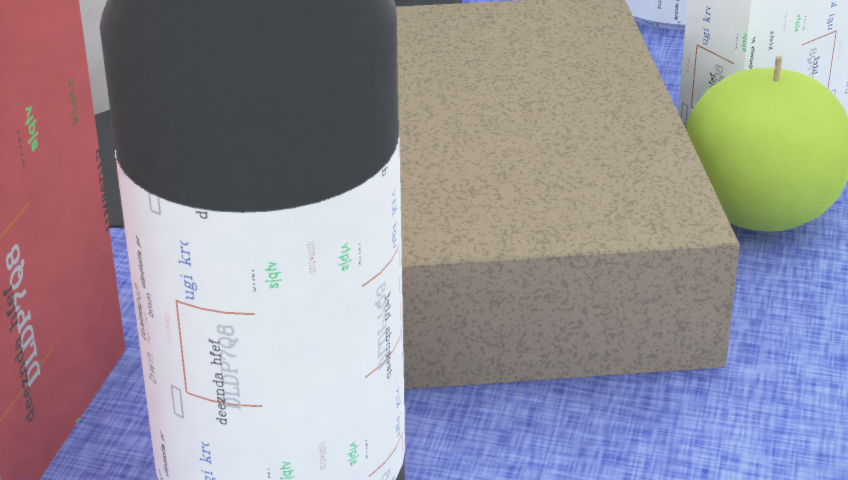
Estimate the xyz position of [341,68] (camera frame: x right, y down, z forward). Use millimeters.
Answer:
(-20, -42, 405)

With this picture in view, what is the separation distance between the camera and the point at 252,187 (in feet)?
1.354

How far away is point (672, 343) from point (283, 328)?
20.1 centimetres

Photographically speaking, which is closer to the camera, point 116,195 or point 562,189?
point 562,189

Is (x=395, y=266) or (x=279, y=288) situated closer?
(x=279, y=288)

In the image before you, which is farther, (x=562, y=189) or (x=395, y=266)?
(x=562, y=189)

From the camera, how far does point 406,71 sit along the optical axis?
0.679 meters

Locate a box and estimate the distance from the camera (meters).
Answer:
(551, 201), 0.596 meters

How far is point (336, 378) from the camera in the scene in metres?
0.453

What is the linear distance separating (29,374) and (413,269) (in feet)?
0.430

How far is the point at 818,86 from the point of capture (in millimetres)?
659

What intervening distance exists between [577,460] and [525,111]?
0.500 feet

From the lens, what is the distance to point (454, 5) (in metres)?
0.730

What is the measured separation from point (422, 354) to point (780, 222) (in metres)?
0.166

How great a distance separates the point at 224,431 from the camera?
0.458 metres

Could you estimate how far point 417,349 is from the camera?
1.915 feet

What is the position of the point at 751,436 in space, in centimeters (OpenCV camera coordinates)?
(11.3, 6.8, 57.4)

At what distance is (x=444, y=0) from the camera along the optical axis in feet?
2.822
